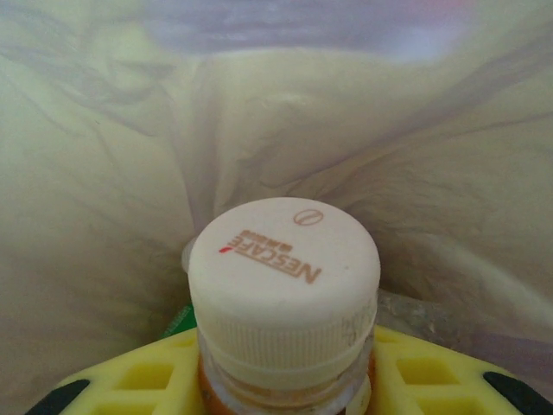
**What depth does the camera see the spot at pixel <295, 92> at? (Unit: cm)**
The range from the camera to the spot at pixel <295, 92> is 11.9 centimetres.

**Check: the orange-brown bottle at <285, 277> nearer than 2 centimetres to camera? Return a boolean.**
False

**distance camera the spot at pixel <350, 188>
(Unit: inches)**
Relative to the camera, the spot at pixel <350, 188> sits at a depth of 6.9 inches.

